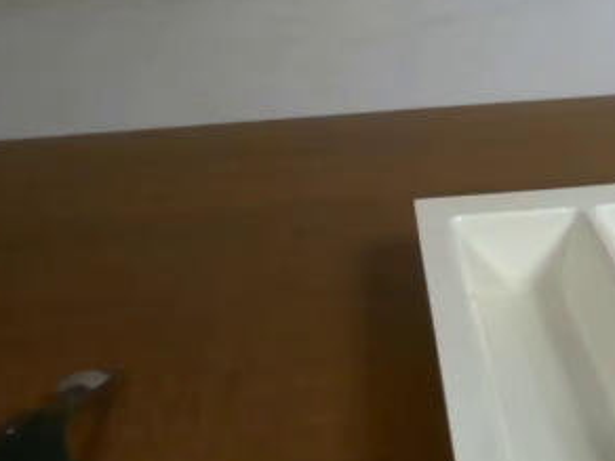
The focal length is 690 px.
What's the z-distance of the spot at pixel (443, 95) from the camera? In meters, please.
0.592 meters, roughly.
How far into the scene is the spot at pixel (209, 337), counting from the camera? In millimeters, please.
I'd estimate 379 millimeters.
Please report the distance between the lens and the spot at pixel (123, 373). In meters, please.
It's about 0.365 meters away.
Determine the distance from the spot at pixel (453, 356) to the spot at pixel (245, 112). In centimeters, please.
About 39.0 centimeters.
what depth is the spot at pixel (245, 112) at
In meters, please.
0.612 meters, roughly.
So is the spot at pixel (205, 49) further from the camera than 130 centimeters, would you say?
No
